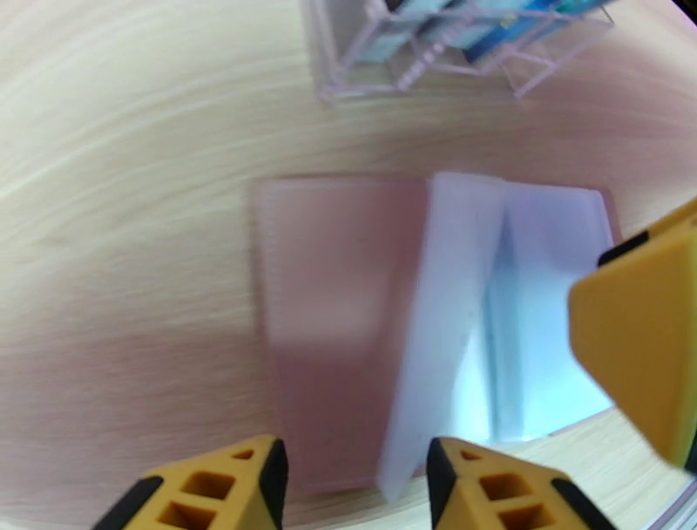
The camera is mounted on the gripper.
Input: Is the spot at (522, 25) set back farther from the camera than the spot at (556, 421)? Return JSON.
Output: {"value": false}
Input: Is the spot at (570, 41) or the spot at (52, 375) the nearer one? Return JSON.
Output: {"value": "spot at (52, 375)"}
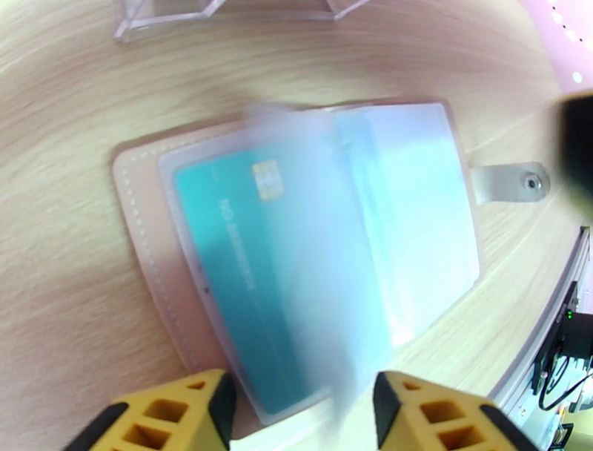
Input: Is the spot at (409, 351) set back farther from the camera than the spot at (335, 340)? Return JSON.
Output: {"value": true}
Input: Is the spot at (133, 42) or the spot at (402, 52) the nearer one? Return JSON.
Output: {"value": "spot at (133, 42)"}
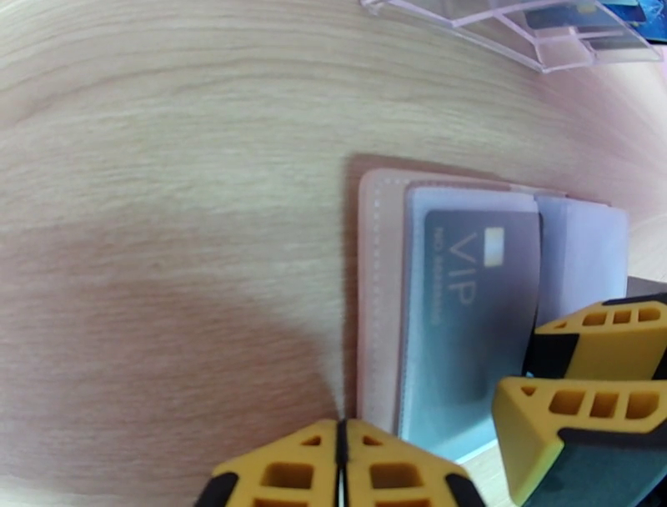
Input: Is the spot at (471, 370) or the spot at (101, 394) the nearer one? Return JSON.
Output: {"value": "spot at (101, 394)"}
